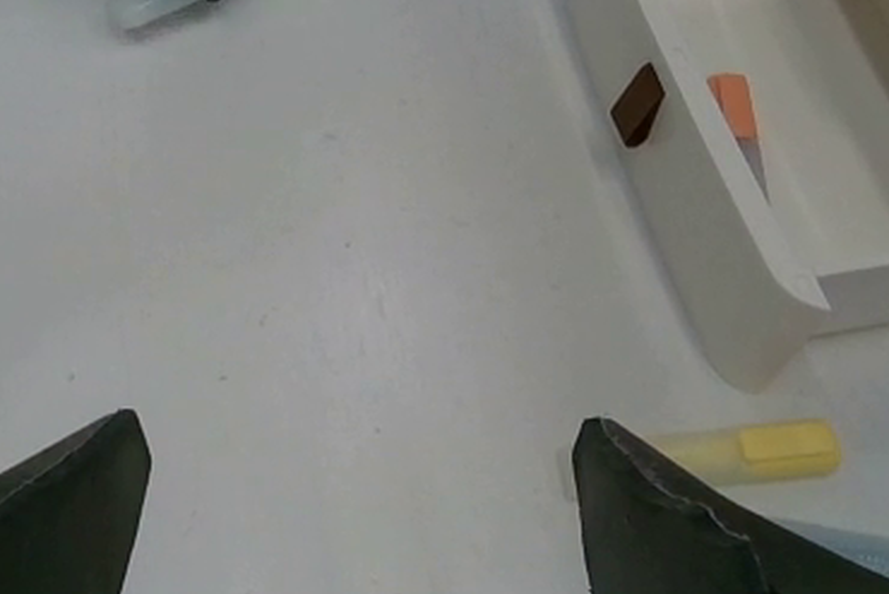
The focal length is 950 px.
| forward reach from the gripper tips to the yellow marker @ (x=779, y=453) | 12.8 cm |
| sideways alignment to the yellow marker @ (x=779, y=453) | right: 16.3 cm |
